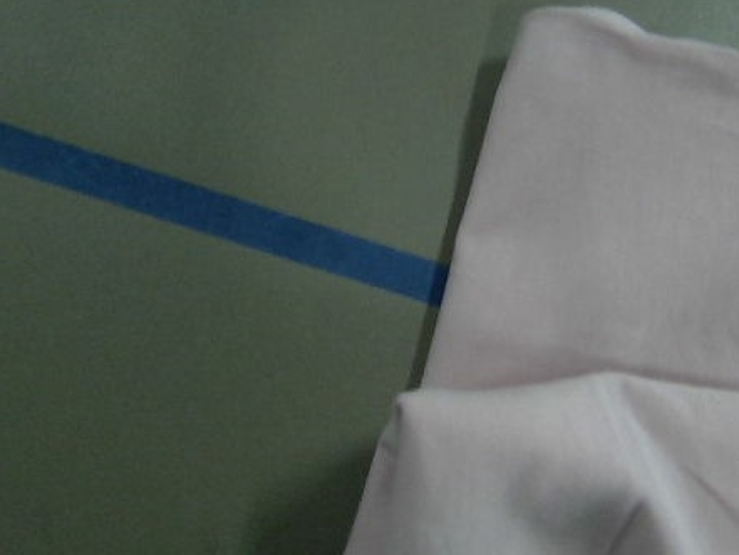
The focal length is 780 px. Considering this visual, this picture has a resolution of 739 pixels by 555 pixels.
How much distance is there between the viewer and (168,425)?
0.172 metres

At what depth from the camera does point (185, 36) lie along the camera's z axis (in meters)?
0.190

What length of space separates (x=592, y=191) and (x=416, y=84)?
0.051 metres

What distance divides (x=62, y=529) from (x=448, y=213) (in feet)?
0.349

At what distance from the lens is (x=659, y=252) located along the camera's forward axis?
0.597ft

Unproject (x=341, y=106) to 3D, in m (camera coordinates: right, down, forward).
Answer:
(-0.007, -0.042, 0.188)

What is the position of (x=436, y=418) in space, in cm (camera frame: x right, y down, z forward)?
(1.4, 3.0, 16.5)

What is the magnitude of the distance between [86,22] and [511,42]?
0.104 m

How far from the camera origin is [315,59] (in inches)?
7.50

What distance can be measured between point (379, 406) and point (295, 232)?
4.4 centimetres

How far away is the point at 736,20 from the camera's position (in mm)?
199

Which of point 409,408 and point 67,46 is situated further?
point 67,46

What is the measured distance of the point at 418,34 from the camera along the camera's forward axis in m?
0.193

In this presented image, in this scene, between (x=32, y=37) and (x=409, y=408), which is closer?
(x=409, y=408)

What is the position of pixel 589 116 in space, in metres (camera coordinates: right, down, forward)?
(0.054, -0.040, 0.188)

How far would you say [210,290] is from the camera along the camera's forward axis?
7.01 inches

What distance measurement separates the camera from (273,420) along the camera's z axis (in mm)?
173

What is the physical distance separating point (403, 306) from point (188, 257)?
0.050m

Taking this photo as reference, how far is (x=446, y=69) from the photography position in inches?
7.55
